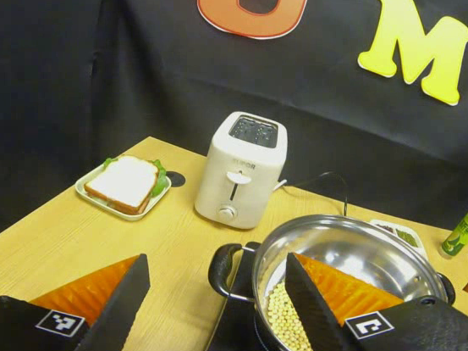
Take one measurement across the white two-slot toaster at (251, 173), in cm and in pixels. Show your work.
Physical size ≈ 11.5 cm
Opposite edges: (206, 159), (278, 182)
Apparent size = √((278 − 206)² + (182 − 159)²) = 76 px
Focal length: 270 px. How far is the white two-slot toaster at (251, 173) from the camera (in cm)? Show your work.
Distance = focal length × physical size ÷ apparent size = 270 × 11.5 ÷ 76 = 40.9 cm
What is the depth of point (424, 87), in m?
0.583
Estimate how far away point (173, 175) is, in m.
0.547
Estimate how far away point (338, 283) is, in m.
0.105
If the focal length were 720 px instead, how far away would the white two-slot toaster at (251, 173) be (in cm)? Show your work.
Distance = focal length × physical size ÷ apparent size = 720 × 11.5 ÷ 76 = 108.9 cm
